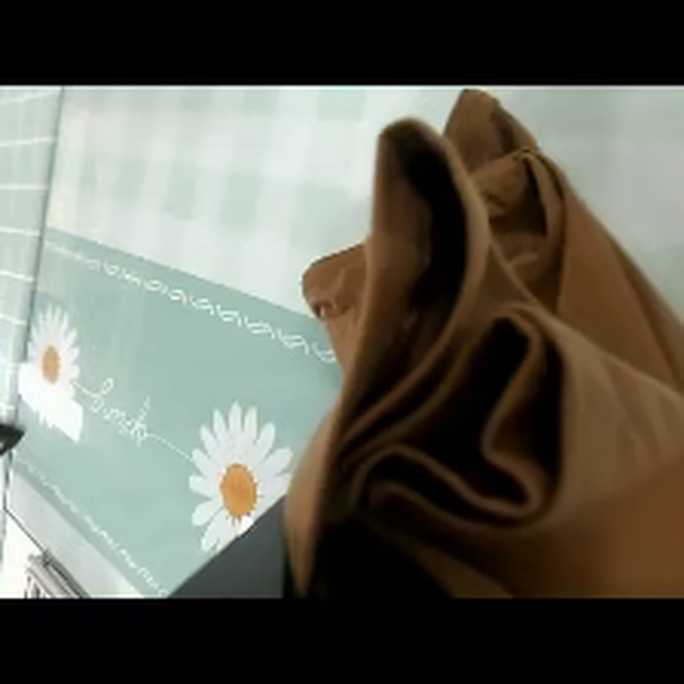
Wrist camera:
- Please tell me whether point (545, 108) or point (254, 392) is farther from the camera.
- Point (254, 392) is deeper.
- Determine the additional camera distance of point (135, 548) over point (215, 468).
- It's 9.1cm farther away.
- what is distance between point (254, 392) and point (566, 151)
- It comes to 25.5cm.
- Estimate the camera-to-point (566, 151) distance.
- Depth: 33.5cm.
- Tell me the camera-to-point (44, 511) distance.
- The depth is 77.7cm.
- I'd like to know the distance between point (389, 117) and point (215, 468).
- Around 27.8cm.
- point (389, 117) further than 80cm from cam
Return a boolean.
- False
